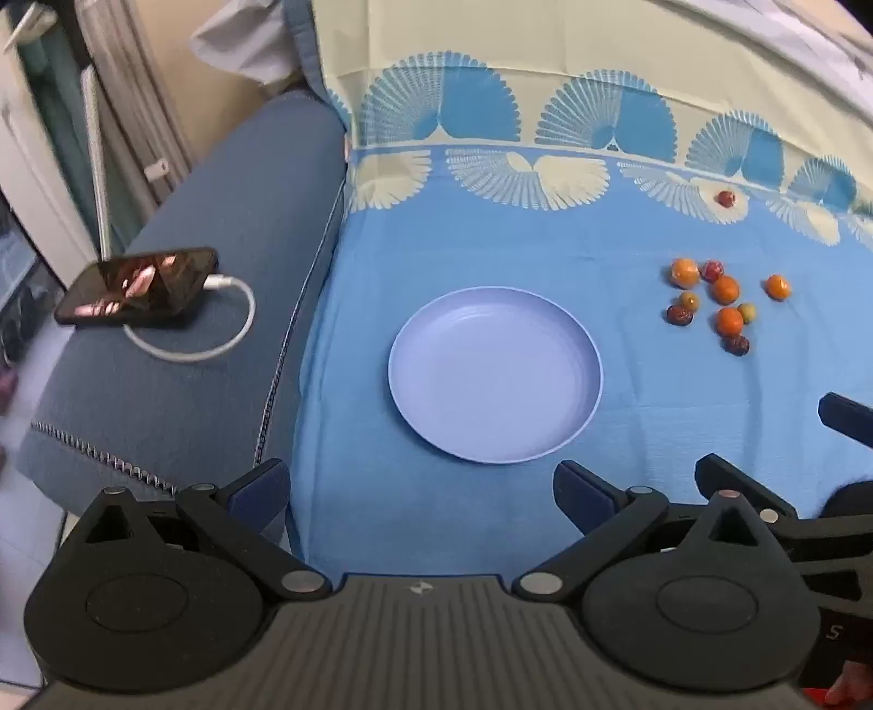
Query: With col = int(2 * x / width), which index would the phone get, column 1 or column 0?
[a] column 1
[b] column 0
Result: [b] column 0
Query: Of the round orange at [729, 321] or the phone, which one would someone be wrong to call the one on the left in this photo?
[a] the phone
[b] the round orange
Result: [b] the round orange
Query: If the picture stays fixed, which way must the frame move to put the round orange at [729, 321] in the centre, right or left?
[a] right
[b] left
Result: [a] right
